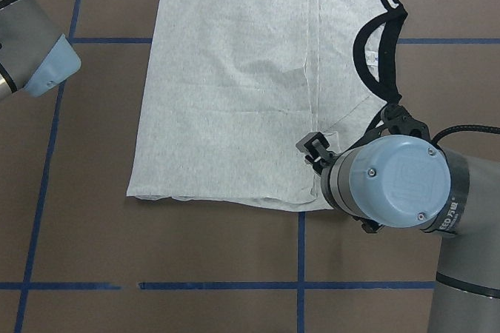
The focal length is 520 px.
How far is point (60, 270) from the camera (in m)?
0.76
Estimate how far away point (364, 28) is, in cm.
90.0
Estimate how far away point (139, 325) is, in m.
0.73
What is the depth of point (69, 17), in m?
0.91
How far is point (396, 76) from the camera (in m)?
0.87
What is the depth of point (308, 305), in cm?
74.8
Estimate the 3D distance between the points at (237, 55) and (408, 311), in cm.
48.8
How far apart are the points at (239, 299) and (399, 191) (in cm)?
43.1
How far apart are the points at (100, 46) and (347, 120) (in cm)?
44.4
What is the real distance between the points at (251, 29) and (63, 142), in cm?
35.5
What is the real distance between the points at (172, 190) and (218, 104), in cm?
15.6
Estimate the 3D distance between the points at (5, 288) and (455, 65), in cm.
77.7
